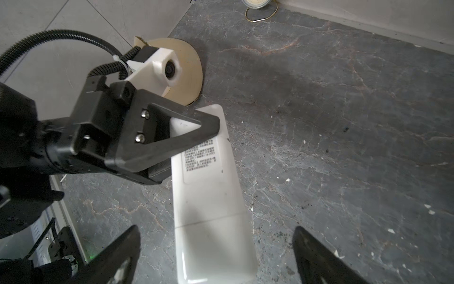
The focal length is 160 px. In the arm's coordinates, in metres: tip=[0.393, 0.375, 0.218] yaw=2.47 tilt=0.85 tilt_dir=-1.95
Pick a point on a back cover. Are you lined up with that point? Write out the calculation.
Back cover: at (213, 248)
Spot straight below the gripper: (222, 229)
Gap right in the image ≈ -0.005 m
Gap up in the image ≈ -0.011 m
Image right, in the arm's axes = (cos(yaw), sin(yaw)) = (cos(2.47), sin(2.47)) = (-0.783, 0.622)
Image up, in the arm's axes = (-sin(yaw), cos(yaw)) = (-0.622, -0.783)
Move = gap right × image right + gap up × image up = -0.005 × (-0.783, 0.622) + (-0.011) × (-0.622, -0.783) = (0.011, 0.006) m
New position = tip + move = (0.393, 0.375) + (0.011, 0.006) = (0.404, 0.381) m
Distance to move = √(0.011² + 0.006²) = 0.013 m
Lined up (within 0.02 m)? 0.013 < 0.02, so yes
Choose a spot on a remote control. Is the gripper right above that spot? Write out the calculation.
Remote control: at (211, 196)
Spot straight below the gripper: (222, 229)
Gap right in the image ≈ -0.008 m
Gap up in the image ≈ 0.020 m
Image right, in the arm's axes = (cos(yaw), sin(yaw)) = (cos(2.47), sin(2.47)) = (-0.783, 0.622)
Image up, in the arm's axes = (-sin(yaw), cos(yaw)) = (-0.622, -0.783)
Move = gap right × image right + gap up × image up = -0.008 × (-0.783, 0.622) + 0.020 × (-0.622, -0.783) = (-0.006, -0.021) m
New position = tip + move = (0.393, 0.375) + (-0.006, -0.021) = (0.387, 0.354) m
Distance to move = √((-0.006)² + (-0.021)²) = 0.022 m
Lined up (within 0.02 m)? 0.022 ≥ 0.02, so no
